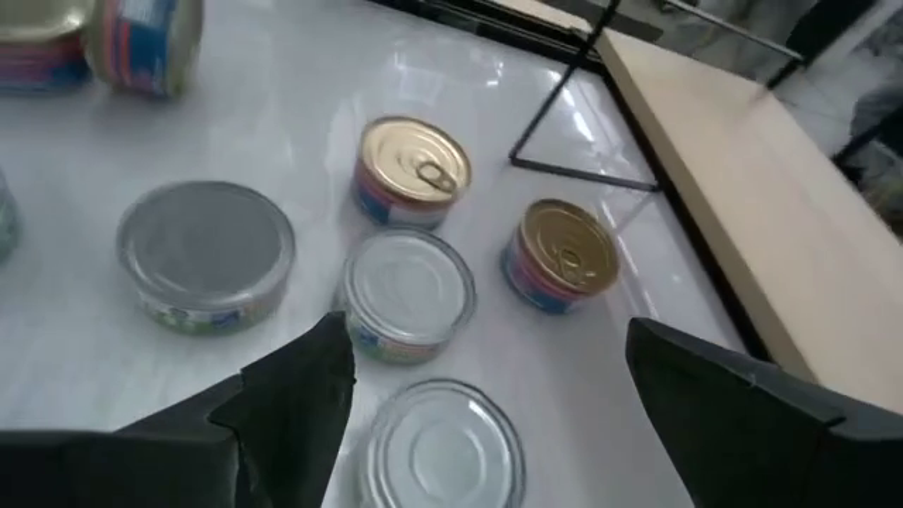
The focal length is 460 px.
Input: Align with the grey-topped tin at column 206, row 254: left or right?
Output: Left.
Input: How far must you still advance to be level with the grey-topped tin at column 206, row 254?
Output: 5.3 in.
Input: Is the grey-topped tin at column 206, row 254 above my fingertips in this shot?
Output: Yes.
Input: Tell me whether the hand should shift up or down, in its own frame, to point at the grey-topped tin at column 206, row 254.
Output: Down.
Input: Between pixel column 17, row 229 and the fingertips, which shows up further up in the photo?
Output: Pixel column 17, row 229.
